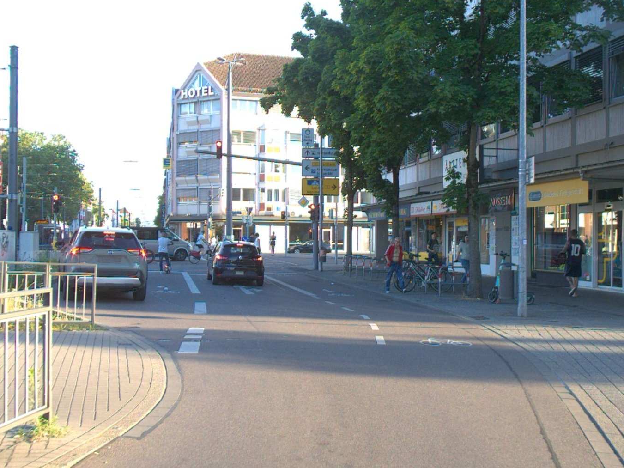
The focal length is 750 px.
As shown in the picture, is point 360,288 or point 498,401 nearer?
point 498,401

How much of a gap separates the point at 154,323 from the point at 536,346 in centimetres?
637

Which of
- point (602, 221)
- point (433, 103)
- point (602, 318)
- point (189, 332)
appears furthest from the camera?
point (602, 221)

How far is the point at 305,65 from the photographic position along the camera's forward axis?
26133mm

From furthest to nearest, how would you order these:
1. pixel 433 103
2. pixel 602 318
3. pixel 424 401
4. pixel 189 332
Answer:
pixel 433 103
pixel 602 318
pixel 189 332
pixel 424 401

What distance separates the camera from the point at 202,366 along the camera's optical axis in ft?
27.9

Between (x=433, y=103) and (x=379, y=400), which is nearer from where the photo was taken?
(x=379, y=400)

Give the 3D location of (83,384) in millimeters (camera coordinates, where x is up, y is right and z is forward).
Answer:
(-1376, -2192, 7179)

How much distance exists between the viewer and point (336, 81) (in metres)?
23.0

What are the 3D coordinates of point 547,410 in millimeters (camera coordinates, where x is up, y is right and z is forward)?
(-1485, 2069, 6550)

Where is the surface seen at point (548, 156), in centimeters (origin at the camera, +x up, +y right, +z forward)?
(243, 776, 2444)

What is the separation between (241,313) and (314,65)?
1296 centimetres

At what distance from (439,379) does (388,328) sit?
15.9 feet

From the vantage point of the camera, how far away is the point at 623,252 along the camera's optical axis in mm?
20230

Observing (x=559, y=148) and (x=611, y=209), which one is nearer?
(x=611, y=209)

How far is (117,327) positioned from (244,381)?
5.18 m

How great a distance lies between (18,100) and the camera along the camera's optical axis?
69.3ft

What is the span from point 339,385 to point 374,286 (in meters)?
17.0

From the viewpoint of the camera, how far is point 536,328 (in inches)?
511

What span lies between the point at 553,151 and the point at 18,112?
53.7ft

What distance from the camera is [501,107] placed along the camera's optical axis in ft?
54.7

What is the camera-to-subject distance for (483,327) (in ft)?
43.2

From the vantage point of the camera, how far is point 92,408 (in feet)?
20.3
